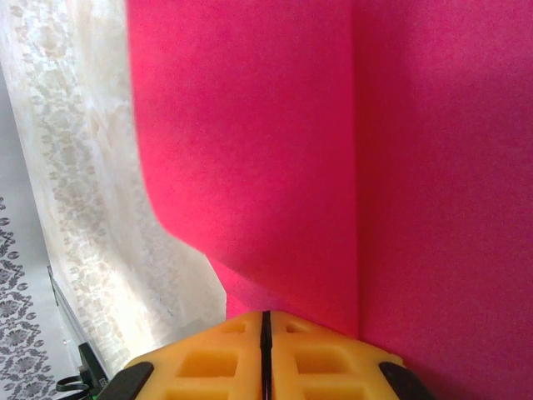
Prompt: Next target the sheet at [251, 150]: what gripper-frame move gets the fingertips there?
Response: Shift 0.005 m left, 0.048 m up and 0.013 m forward.

